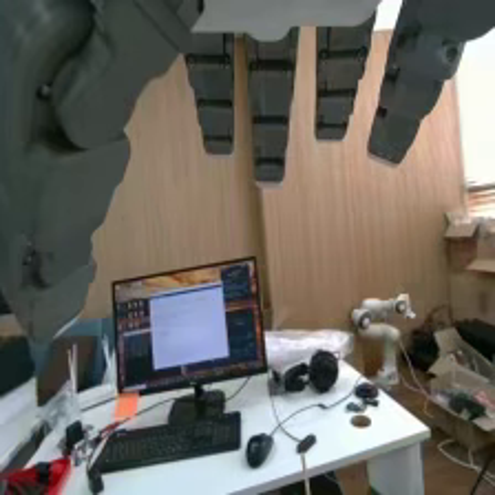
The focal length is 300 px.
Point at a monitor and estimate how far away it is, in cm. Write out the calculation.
Pixel: (197, 328)
Edges: (116, 343), (262, 330)
Apparent size = √((262 − 116)² + (343 − 330)²) = 147 px
Physical size ≈ 52.7 cm
Distance from the camera = focal length × physical size ÷ apparent size = 300 × 52.7 ÷ 147 = 107.6 cm
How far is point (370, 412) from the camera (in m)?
0.93
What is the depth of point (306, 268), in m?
2.71
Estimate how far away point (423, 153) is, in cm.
296.5
